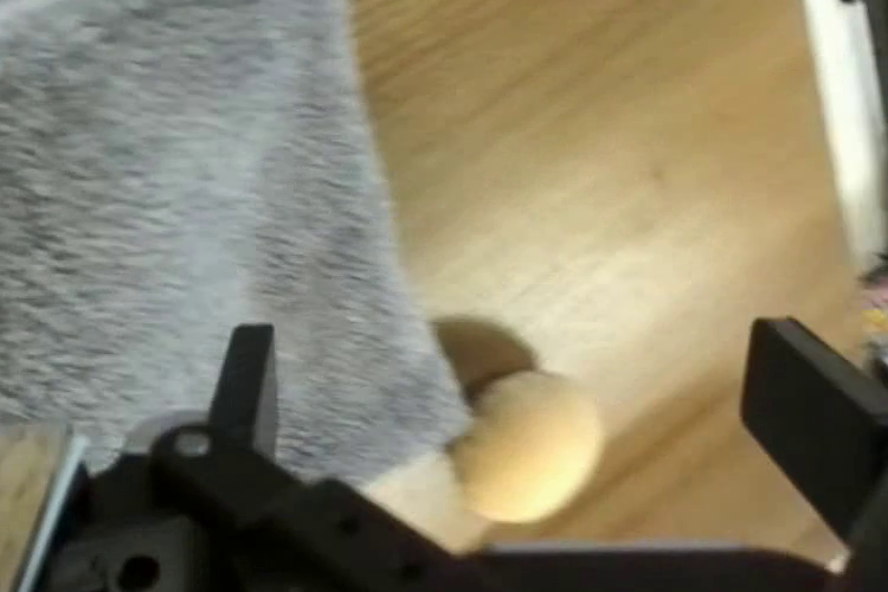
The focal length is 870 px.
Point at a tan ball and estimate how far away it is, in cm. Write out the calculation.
Position in the image: (525, 455)
Endpoints: (492, 519), (560, 377)
Size in the image = √((560 − 492)² + (519 − 377)²) = 157 px
Real size ≈ 5.2 cm
Depth = focal length × real size / size in the image = 870 × 5.2 / 157 = 28.8 cm
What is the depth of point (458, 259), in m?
0.265
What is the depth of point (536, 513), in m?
0.283
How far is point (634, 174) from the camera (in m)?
0.279
